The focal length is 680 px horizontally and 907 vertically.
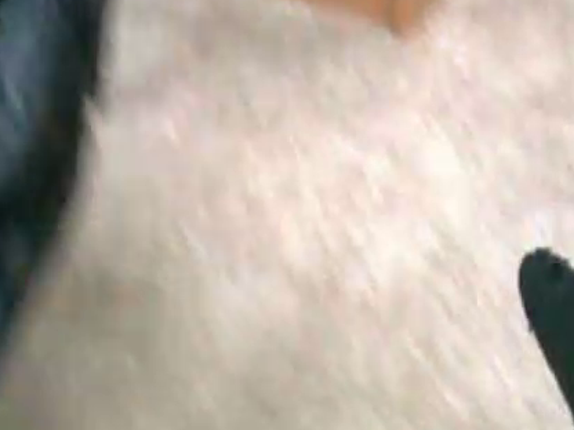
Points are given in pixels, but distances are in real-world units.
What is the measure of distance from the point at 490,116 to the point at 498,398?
0.743 feet

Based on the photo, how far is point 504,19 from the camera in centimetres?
66.4

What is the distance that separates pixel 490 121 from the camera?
0.556m

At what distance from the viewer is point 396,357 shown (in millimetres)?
401

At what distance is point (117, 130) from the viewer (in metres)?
0.551

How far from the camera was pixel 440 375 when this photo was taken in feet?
1.288

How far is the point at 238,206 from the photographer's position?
48.9cm

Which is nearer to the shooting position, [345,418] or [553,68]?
[345,418]

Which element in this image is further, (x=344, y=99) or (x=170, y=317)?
(x=344, y=99)

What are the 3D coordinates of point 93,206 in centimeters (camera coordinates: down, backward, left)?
(-0.5, -48.9, 14.6)

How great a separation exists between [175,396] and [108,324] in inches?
2.60

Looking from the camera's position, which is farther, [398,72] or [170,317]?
[398,72]

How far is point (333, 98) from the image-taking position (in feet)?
1.900

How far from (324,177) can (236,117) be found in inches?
3.75

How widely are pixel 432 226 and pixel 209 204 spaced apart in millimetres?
156

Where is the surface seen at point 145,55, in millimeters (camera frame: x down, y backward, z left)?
(-112, -630, 135)

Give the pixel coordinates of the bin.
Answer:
(11,54)

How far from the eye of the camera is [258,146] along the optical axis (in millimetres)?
536
